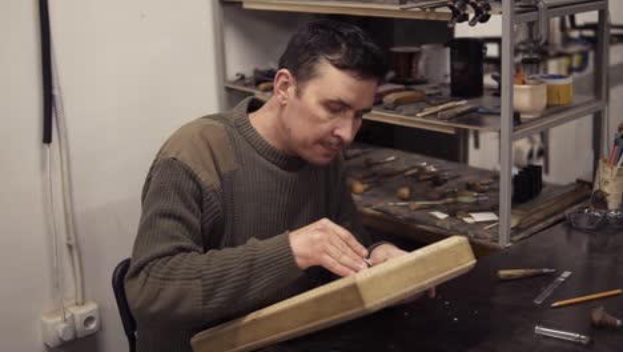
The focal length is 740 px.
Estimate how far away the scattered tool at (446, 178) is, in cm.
228.5
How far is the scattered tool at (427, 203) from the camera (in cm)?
209.2
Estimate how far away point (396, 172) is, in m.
2.378
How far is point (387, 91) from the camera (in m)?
2.226
